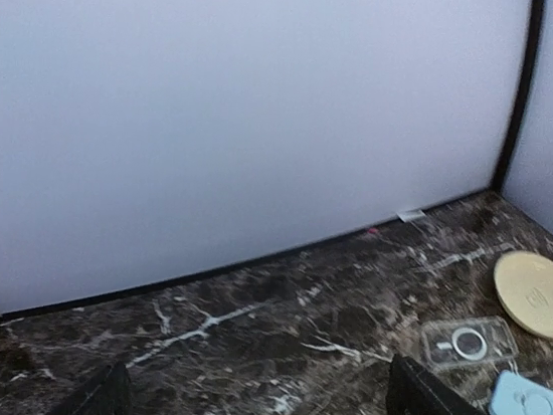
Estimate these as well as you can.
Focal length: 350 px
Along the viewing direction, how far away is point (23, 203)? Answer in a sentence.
From the lens, point (23, 203) is about 38.8 cm away.

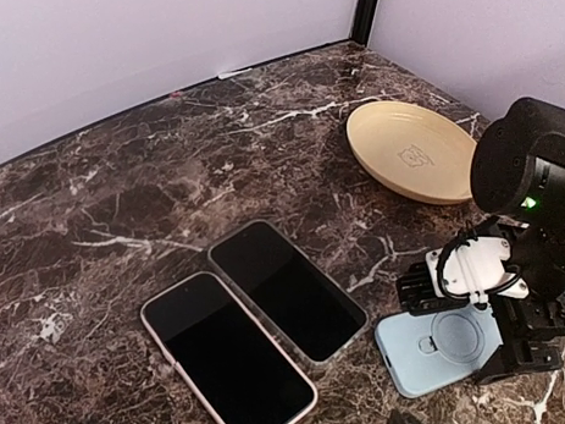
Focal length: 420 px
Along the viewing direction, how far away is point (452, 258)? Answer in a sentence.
From the lens, point (452, 258) is about 28.6 cm away.

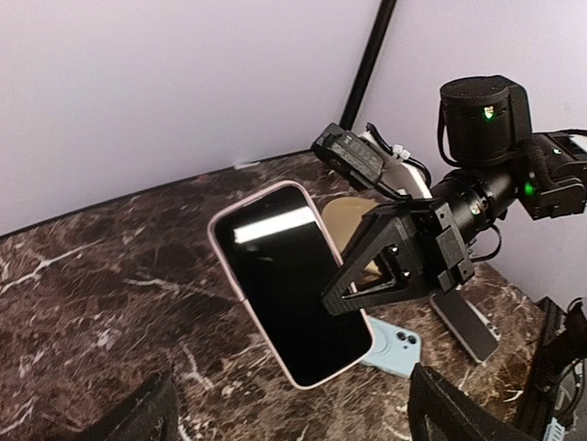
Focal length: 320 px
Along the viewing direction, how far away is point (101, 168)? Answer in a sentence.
From the lens, point (101, 168) is about 47.6 cm away.

